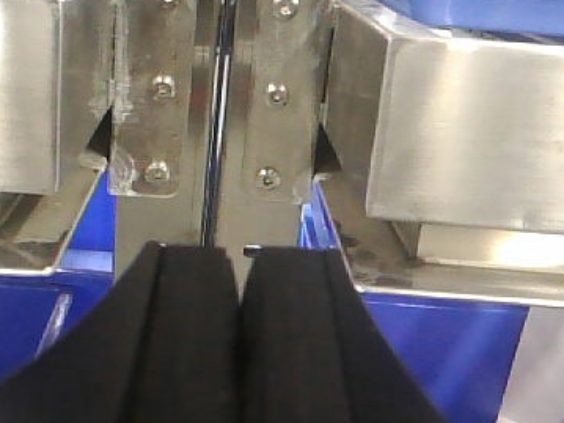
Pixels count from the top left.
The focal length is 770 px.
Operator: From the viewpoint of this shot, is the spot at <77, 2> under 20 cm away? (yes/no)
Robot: no
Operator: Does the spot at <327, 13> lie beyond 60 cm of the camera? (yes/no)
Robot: no
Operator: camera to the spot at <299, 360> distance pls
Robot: 8.7 cm
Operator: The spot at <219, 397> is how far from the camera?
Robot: 8.2 cm
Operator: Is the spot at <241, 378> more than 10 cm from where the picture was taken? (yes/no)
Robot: no
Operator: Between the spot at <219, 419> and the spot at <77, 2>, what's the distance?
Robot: 20.7 cm
